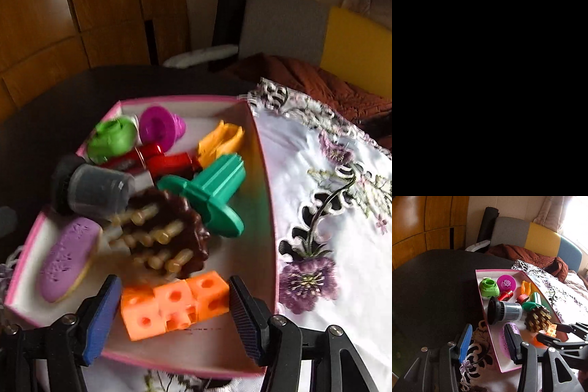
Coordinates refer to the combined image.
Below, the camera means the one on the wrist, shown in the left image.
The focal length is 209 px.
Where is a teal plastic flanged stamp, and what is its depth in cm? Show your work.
Pixel: (212, 194)
Opposite edges: (199, 172), (222, 236)
Size in the image = √((222 − 199)² + (236 − 172)²) = 68 px
Actual size ≈ 5.0 cm
Depth = focal length × actual size ÷ size in the image = 209 × 5.0 ÷ 68 = 15.4 cm
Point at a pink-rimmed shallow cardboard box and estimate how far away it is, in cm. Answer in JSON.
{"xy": [266, 203], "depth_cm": 14.4}
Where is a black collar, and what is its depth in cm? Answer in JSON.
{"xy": [63, 185], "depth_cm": 15.0}
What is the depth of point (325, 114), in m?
0.248
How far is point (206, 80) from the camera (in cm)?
35.5
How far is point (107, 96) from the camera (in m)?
0.365
